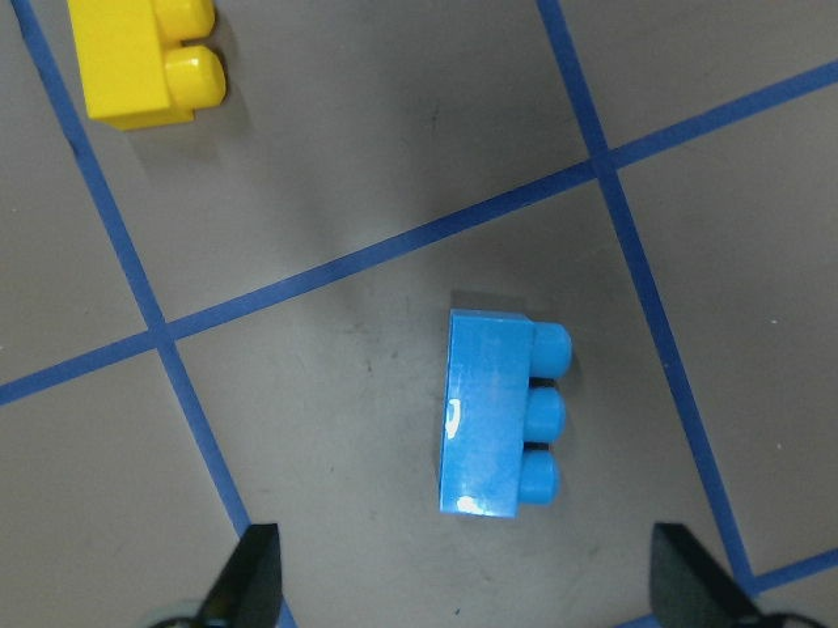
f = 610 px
Q1. how far do the fingers have to go forward to get to the block located at (492, 471)
Answer in cm.
A1. 12.4 cm

Q2. Sideways distance, fingertips to the block located at (492, 471)? Answer in cm.
A2. 2.0 cm to the right

